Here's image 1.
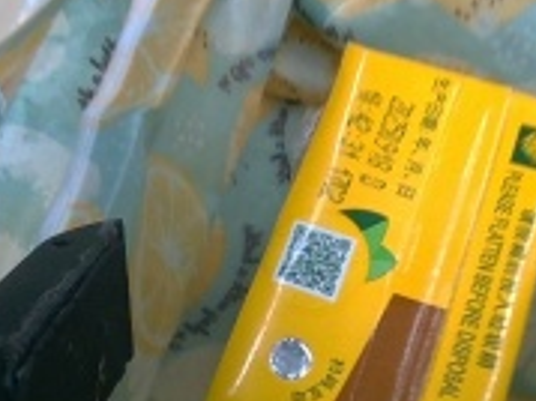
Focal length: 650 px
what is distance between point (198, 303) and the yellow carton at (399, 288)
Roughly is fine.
about 121 mm
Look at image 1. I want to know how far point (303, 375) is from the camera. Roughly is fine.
about 93 mm
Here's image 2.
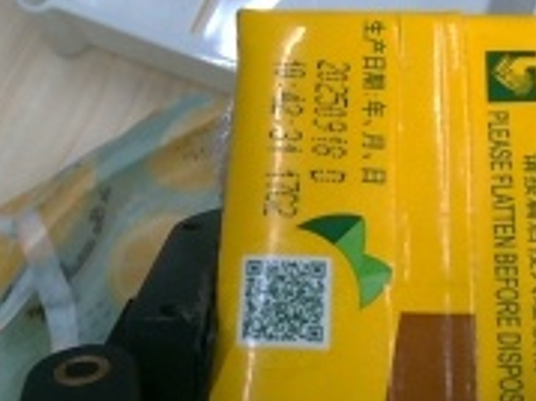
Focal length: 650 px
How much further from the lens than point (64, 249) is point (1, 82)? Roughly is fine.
about 110 mm
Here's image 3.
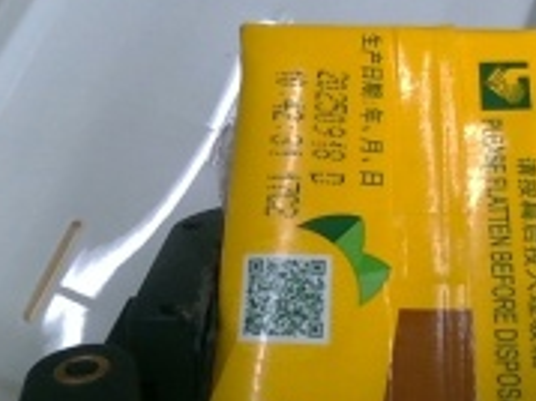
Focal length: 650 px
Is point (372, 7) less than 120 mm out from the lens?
no
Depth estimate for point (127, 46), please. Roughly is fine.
about 239 mm
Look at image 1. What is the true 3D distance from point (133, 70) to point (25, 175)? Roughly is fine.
about 47 mm
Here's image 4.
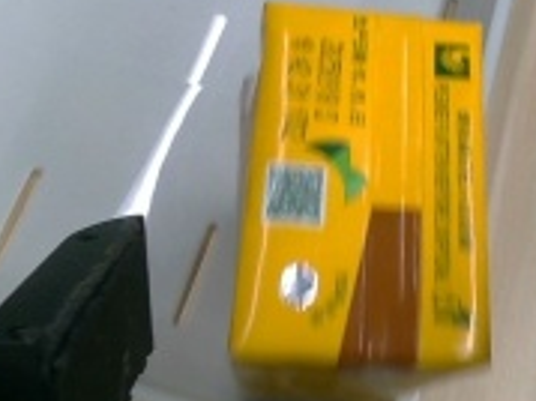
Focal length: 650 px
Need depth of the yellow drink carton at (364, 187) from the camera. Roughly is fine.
about 105 mm
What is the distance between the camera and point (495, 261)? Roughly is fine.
about 213 mm
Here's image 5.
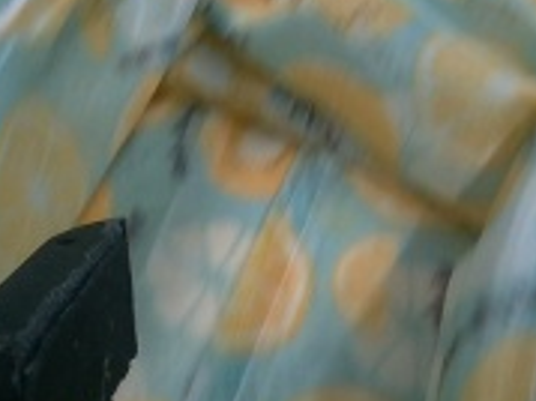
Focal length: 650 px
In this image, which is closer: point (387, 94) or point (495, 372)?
point (495, 372)
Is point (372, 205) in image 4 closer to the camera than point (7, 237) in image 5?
yes
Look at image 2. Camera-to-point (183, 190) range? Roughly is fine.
about 199 mm
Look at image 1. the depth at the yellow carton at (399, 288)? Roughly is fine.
about 95 mm
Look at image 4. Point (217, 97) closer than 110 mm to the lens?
no
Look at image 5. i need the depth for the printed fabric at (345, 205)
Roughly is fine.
about 218 mm
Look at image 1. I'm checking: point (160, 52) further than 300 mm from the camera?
no
